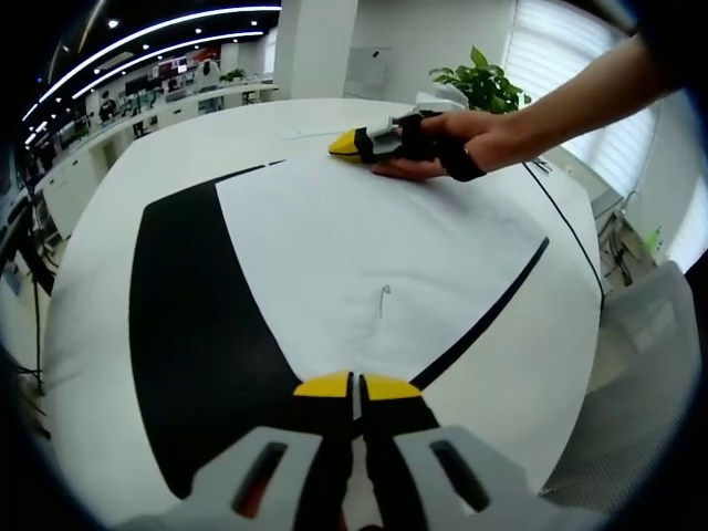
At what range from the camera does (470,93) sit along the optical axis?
0.587 metres

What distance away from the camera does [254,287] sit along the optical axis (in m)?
0.154

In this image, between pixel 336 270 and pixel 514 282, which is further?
pixel 514 282

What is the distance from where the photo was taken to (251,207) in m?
0.217

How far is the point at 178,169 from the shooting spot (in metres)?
0.279

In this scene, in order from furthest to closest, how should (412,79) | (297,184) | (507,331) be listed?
(412,79) > (297,184) > (507,331)

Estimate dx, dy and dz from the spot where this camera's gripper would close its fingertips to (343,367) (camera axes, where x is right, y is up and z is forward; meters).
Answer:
(-0.011, 0.000, 0.008)

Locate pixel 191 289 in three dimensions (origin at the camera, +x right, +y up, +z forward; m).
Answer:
(-0.125, -0.018, 0.145)

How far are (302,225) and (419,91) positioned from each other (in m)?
3.007

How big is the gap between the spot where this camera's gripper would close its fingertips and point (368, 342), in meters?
0.024

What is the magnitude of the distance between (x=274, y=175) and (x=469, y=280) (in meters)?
0.248

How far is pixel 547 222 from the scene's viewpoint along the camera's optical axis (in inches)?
12.54

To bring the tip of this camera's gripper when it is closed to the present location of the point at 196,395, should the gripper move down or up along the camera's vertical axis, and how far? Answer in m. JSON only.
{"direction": "down", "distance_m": 0.018}

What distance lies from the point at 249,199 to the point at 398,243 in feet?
0.534

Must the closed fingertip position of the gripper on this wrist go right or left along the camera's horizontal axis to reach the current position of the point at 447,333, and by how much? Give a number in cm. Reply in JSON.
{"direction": "right", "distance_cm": 5.8}

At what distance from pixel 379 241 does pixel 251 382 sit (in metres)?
0.146

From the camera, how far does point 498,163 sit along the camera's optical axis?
0.197m

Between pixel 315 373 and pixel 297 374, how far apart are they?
0.43 inches

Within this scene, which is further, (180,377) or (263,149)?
(263,149)

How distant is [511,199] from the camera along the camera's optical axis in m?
0.346

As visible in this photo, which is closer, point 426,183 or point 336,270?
point 336,270

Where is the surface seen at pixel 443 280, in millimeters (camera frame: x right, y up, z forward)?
(68, -12, 176)

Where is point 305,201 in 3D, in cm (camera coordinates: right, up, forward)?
(-5.2, 6.5, 22.9)

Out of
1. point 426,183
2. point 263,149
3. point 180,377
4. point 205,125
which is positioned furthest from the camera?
point 205,125

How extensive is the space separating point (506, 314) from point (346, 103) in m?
0.982

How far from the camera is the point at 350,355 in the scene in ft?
0.424

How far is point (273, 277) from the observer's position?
0.532 feet
